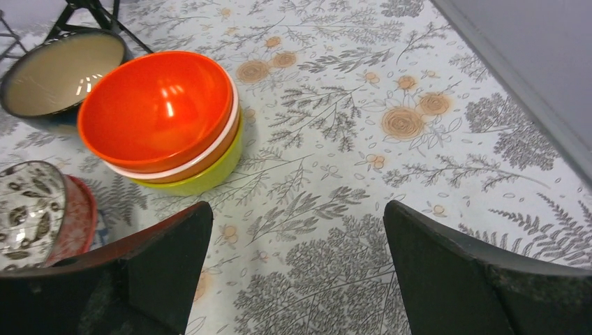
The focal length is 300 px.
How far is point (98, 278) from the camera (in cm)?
6.7
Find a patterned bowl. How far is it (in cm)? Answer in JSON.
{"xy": [28, 205], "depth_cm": 24.5}
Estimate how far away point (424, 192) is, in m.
0.255
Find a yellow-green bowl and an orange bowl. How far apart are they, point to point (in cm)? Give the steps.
Yellow-green bowl: at (209, 173), depth ≈ 23.4 cm
Orange bowl: at (153, 105), depth ≈ 25.4 cm
Offset across the image ≈ 7.9 cm
Depth offset = 25.4 − 23.4 = 2.0 cm
Distance = √(offset across the image² + depth offset²) = √(7.9² + 2.0²) = 8.1 cm
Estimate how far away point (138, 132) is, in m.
0.245
